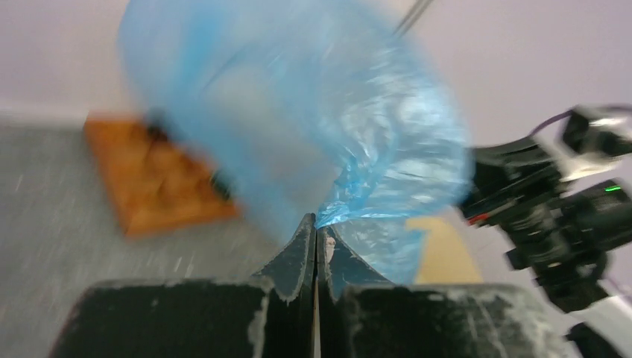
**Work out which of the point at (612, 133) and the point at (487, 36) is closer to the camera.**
The point at (612, 133)

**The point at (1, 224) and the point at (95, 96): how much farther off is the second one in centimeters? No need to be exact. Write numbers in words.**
Nineteen centimetres

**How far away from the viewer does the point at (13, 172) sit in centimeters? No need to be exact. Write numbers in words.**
Fifty-one centimetres

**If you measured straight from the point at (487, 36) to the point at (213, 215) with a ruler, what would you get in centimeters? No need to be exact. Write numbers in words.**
Seventy-eight centimetres

